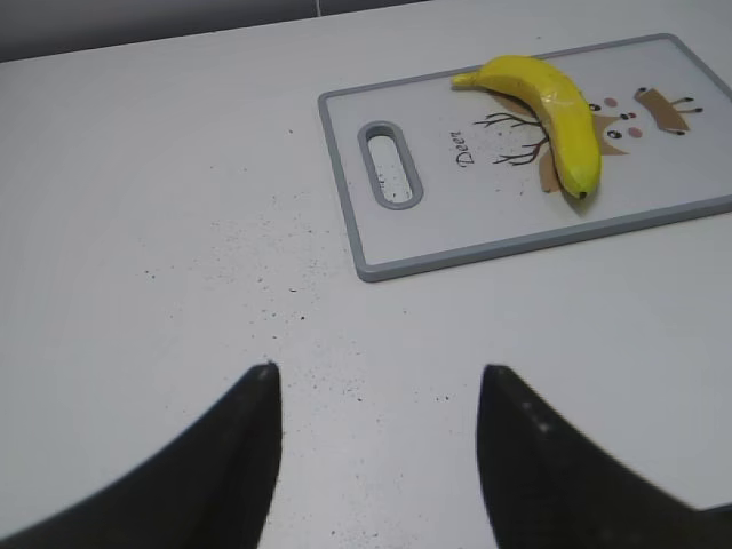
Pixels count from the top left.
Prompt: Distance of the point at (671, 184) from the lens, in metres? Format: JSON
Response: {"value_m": 0.436}

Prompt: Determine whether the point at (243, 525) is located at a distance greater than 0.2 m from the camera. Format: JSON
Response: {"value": false}

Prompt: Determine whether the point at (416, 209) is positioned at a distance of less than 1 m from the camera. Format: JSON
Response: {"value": true}

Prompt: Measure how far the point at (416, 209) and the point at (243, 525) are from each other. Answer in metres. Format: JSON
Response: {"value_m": 0.355}

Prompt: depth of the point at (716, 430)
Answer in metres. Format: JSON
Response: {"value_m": 0.323}

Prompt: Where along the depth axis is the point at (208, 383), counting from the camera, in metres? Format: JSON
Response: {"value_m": 0.358}

